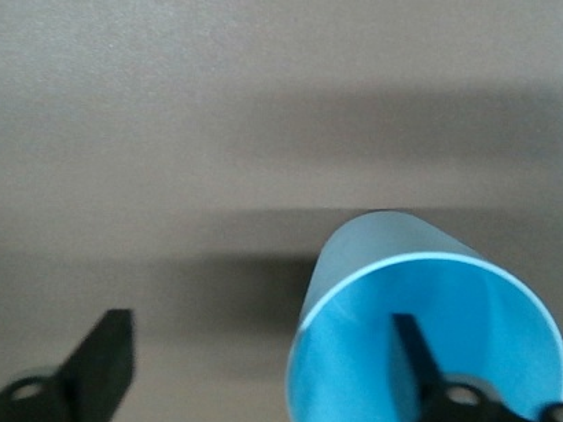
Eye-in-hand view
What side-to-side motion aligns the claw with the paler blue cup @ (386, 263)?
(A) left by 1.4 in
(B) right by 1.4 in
(B)
